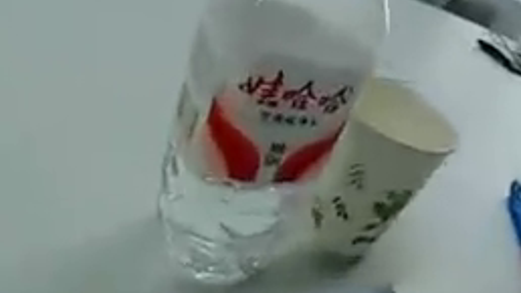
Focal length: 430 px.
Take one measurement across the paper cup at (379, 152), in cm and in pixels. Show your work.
Real span: about 9.0 cm
Edges: (314, 229), (425, 100)
Span in pixels = sqrt((425 - 314)^2 + (229 - 100)^2) = 170 px
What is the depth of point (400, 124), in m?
0.192
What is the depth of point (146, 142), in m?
0.238
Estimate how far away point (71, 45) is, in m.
0.288
